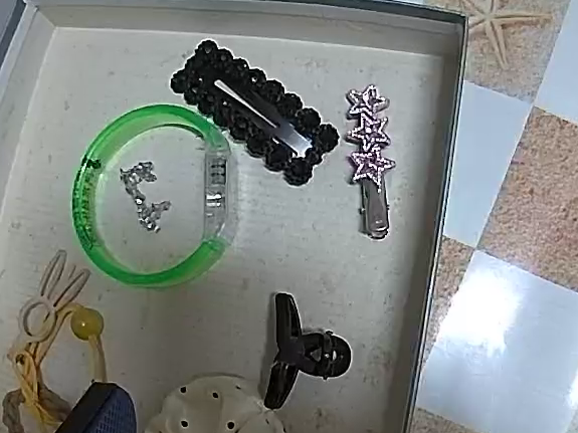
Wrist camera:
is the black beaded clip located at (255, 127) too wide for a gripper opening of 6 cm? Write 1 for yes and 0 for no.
0
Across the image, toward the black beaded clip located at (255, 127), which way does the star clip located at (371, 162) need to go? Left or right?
left
